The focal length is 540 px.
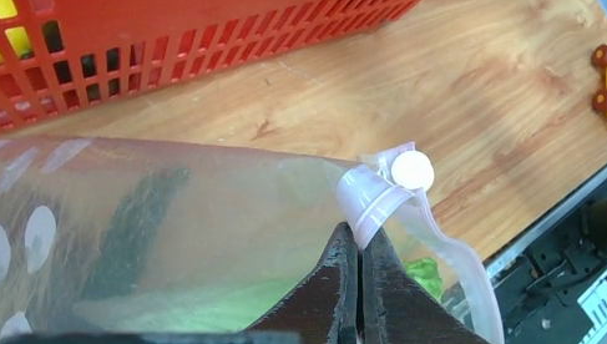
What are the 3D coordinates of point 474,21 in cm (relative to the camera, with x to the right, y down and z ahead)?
(19.1, -16.8, 58.3)

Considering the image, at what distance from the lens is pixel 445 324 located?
0.267 ft

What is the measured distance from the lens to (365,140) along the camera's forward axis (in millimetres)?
493

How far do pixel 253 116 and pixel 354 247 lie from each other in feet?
1.151

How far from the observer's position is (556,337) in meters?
0.487

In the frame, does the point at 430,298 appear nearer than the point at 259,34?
Yes

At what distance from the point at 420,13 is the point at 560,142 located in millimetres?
211

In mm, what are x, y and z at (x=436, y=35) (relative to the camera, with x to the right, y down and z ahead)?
(142, -145, 559)

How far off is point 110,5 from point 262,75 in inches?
8.24

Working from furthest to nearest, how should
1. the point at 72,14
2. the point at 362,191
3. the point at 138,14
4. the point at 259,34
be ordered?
the point at 259,34 > the point at 138,14 > the point at 72,14 > the point at 362,191

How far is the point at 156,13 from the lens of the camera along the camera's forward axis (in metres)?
0.307

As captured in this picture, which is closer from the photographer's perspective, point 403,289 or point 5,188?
point 403,289

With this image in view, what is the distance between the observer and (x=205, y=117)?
1.481 ft

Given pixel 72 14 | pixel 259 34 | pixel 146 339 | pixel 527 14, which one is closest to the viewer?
pixel 146 339

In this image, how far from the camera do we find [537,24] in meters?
0.616

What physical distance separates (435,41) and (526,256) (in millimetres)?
239

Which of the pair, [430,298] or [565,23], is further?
[565,23]

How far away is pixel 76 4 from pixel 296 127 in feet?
0.773

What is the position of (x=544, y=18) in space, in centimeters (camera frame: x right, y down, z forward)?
(29.2, -18.7, 62.2)

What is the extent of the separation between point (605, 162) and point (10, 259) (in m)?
0.577

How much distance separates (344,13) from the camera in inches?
17.30

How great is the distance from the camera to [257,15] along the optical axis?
0.366 meters

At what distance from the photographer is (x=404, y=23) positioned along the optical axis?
0.550 metres
